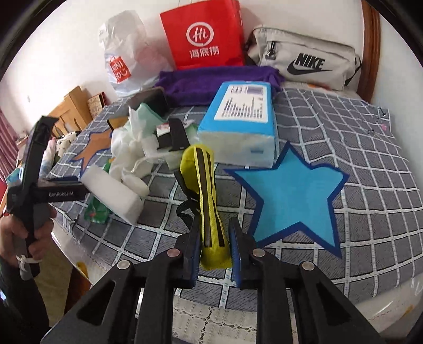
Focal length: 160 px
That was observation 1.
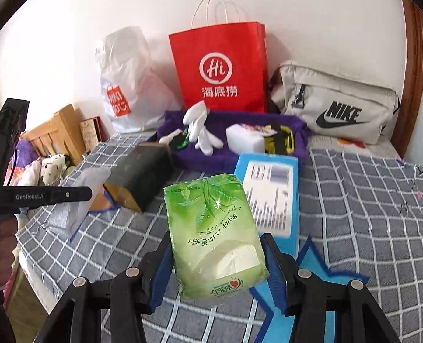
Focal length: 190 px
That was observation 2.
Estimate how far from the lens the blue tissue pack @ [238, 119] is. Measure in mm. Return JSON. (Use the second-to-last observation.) {"estimate_mm": 180}
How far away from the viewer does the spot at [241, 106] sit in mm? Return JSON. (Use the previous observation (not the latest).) {"estimate_mm": 197}
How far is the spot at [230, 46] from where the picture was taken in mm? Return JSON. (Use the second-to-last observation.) {"estimate_mm": 361}
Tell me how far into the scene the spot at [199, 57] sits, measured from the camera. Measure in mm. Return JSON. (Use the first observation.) {"estimate_mm": 407}
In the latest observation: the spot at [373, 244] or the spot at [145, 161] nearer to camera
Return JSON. {"estimate": "spot at [373, 244]"}
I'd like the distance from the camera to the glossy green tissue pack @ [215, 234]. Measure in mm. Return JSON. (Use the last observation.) {"estimate_mm": 103}
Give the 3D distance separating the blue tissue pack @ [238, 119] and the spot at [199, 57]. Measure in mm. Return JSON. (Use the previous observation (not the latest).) {"estimate_mm": 397}
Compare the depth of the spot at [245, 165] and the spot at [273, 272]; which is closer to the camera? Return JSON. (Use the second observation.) {"estimate": "spot at [273, 272]"}
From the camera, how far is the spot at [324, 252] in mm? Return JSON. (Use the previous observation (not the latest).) {"estimate_mm": 125}
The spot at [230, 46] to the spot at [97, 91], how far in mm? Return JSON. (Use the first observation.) {"estimate_mm": 820}
